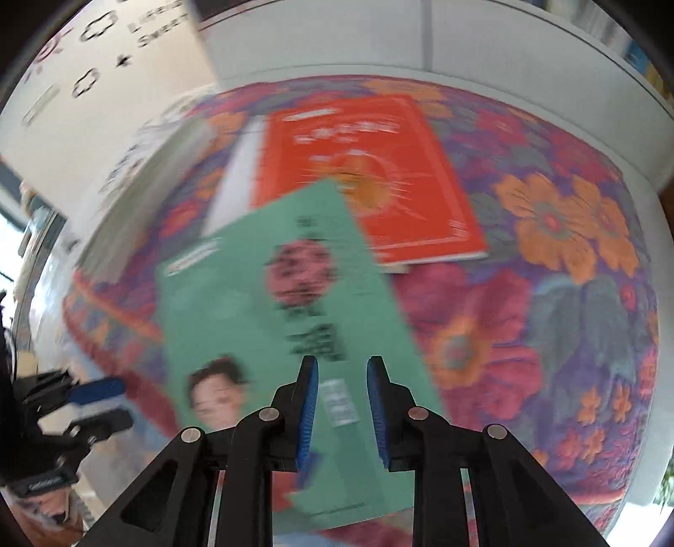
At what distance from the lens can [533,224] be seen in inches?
6.96

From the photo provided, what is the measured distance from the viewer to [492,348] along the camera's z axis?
0.150m

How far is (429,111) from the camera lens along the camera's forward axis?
0.807 ft

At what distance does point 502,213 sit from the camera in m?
0.184

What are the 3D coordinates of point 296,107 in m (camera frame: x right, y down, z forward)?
(-0.058, -0.256, 0.276)

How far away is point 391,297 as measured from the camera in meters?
0.172

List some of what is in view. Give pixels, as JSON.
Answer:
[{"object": "green book", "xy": [274, 336]}, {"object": "red book", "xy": [362, 177]}]

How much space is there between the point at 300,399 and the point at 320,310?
0.297 ft

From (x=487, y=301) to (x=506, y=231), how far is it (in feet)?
0.227

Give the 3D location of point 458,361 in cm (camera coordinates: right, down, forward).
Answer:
(7.6, 4.1, 15.1)

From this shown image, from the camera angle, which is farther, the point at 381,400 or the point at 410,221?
the point at 410,221

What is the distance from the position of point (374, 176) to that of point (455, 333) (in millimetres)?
146

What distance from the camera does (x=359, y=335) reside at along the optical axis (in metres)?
0.166

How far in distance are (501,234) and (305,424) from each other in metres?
0.196

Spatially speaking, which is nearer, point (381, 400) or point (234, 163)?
point (381, 400)

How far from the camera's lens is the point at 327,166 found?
22.0cm

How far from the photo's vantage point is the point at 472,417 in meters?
0.137

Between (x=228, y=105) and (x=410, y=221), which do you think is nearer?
(x=410, y=221)
